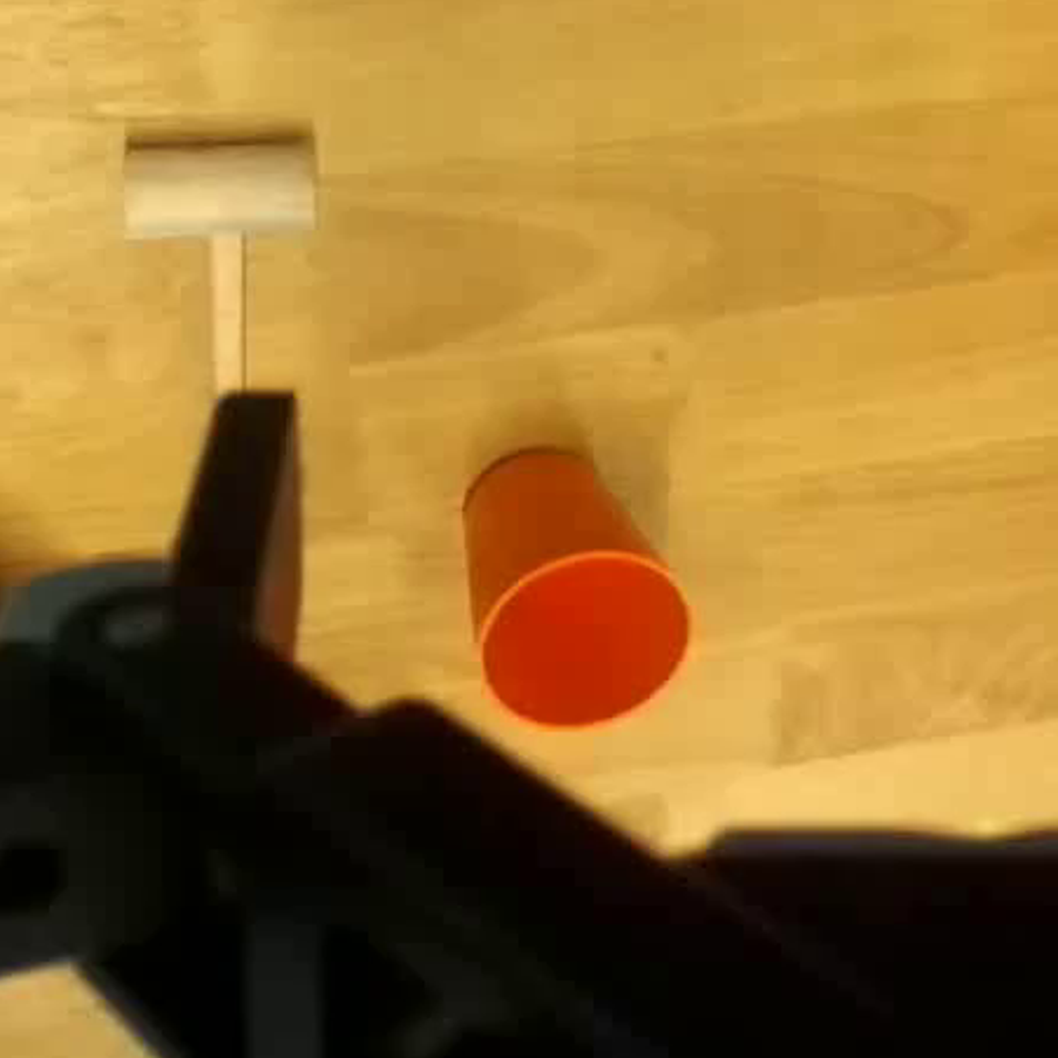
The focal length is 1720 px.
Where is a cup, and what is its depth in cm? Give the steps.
Location: (582, 620)
Edge pixels: (552, 447), (600, 724)
Size in pixels = √((600 − 552)² + (724 − 447)²) = 281 px
True size ≈ 10.1 cm
Distance = focal length × true size ÷ size in pixels = 1720 × 10.1 ÷ 281 = 61.8 cm
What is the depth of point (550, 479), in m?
0.63
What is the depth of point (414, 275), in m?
0.61
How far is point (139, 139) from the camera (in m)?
0.57
